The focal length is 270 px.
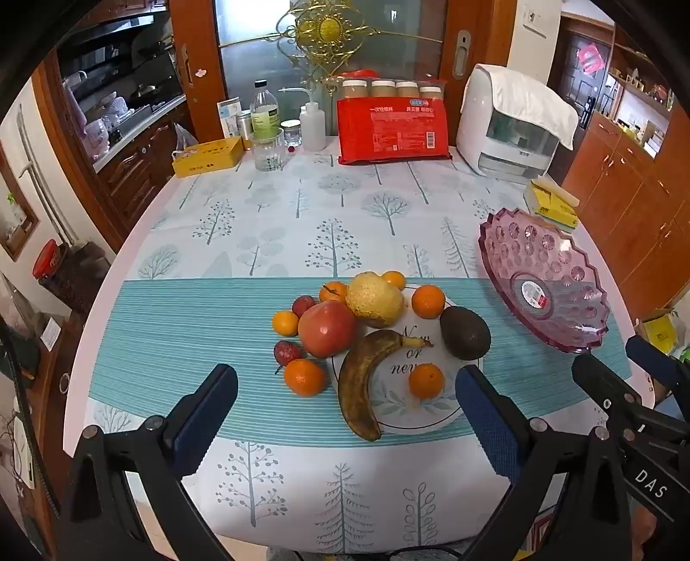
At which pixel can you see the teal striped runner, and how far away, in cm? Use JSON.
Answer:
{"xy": [181, 328], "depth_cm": 32.7}

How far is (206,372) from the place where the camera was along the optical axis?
0.968 ft

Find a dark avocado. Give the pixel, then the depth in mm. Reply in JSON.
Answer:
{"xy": [465, 332], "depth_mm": 282}

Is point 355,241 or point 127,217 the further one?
point 127,217

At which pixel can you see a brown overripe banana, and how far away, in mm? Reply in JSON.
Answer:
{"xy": [362, 384], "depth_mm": 268}

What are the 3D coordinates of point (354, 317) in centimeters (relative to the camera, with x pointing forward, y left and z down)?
(29.3, -1.2, 2.8)

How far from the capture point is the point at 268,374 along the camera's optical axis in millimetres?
298

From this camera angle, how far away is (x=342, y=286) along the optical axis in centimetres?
33.5

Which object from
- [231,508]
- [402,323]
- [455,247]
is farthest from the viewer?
[455,247]

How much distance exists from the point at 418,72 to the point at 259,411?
0.844 m

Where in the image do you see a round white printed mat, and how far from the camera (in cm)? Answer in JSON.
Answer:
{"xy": [427, 414], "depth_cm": 27.3}

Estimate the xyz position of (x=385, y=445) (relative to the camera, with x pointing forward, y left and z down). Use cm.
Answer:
(25.4, -4.6, 16.7)

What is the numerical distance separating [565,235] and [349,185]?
0.447m

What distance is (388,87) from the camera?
457 mm

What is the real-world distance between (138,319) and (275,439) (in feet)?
0.951

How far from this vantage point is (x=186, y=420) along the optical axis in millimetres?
69

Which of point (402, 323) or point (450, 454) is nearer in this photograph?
point (450, 454)

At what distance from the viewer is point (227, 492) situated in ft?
0.701

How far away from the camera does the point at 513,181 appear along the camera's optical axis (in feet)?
1.853

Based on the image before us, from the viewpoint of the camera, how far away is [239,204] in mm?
478

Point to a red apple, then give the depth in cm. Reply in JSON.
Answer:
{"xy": [327, 328], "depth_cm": 27.2}

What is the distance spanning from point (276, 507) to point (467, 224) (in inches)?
20.98

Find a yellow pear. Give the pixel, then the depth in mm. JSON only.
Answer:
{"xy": [374, 302], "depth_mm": 286}
